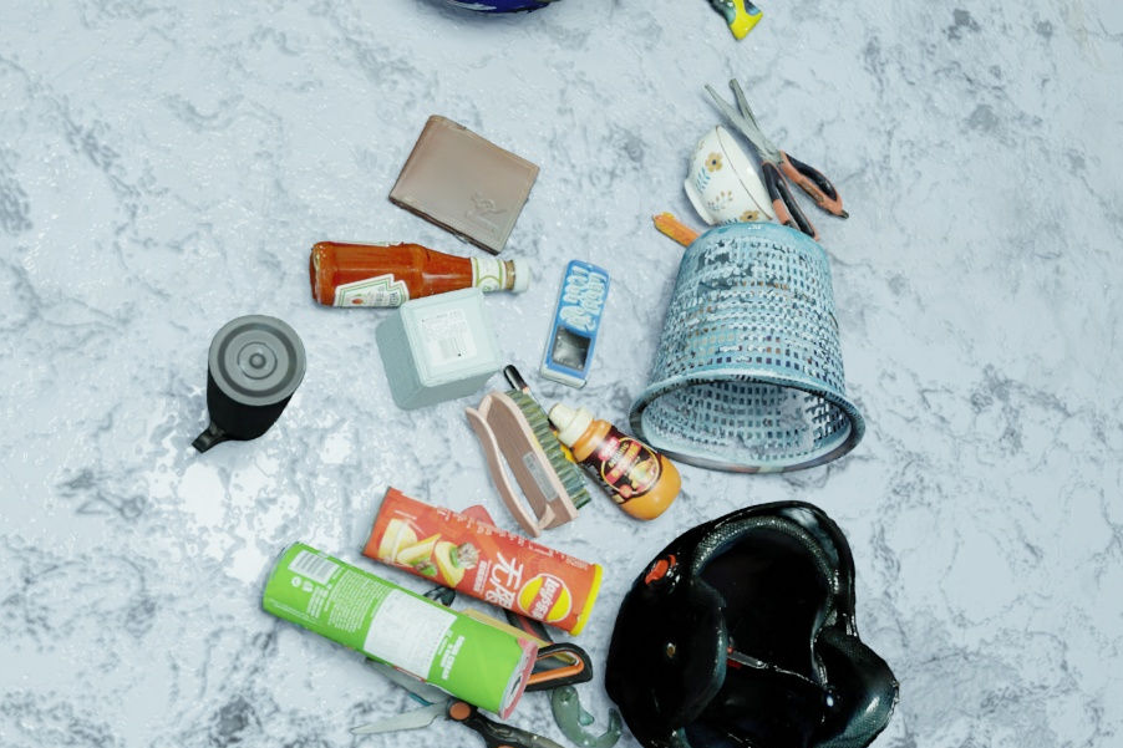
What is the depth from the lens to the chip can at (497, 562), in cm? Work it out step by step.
Opposite edges: (375, 520), (594, 603)
Real size across the line of sight ~ 21.6 cm
Size in the image = sqrt((594 - 375)**2 + (603 - 520)**2) = 234 px
Focal length ~ 1140 px
Distance from the camera = focal length * real size / size in the image = 1140 * 21.6 / 234 = 105.2 cm
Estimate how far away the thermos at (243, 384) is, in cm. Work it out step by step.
Opposite edges: (249, 315), (249, 440)
Real size across the line of sight ~ 10.2 cm
Size in the image = 440 - 315 = 125 px
Distance from the camera = focal length * real size / size in the image = 1140 * 10.2 / 125 = 93.0 cm
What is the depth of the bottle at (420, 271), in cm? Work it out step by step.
Opposite edges: (309, 273), (530, 273)
Real size across the line of sight ~ 20.9 cm
Size in the image = 530 - 309 = 221 px
Distance from the camera = focal length * real size / size in the image = 1140 * 20.9 / 221 = 107.8 cm
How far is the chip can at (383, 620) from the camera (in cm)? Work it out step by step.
Opposite edges: (274, 568), (527, 683)
Real size across the line of sight ~ 24.1 cm
Size in the image = sqrt((527 - 274)**2 + (683 - 568)**2) = 278 px
Distance from the camera = focal length * real size / size in the image = 1140 * 24.1 / 278 = 98.8 cm
